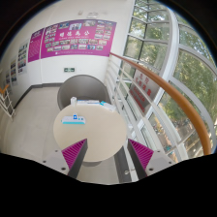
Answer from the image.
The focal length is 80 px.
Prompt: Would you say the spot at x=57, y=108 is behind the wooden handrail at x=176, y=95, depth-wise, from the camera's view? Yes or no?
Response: yes

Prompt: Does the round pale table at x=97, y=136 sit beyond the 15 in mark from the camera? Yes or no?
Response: yes

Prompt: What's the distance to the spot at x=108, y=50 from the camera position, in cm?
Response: 198.2 cm

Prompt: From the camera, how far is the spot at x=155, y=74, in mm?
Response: 529 mm

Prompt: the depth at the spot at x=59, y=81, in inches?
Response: 91.3 in

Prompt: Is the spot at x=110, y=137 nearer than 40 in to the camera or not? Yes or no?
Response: yes

